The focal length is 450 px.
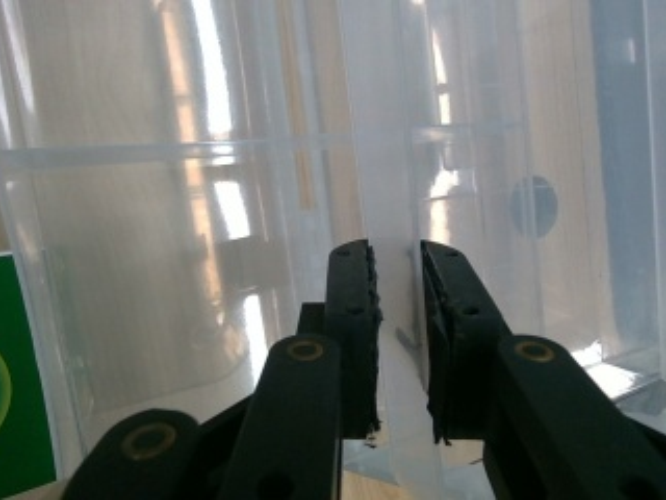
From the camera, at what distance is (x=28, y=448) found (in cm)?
16.3

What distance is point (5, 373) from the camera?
0.521ft

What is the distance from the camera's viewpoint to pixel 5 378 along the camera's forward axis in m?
0.159

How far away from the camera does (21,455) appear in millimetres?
162

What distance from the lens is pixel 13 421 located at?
16.0 cm

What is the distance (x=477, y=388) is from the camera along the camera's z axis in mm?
76

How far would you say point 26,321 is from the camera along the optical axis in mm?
160

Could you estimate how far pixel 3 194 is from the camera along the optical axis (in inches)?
8.85

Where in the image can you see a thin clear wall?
[373,188]
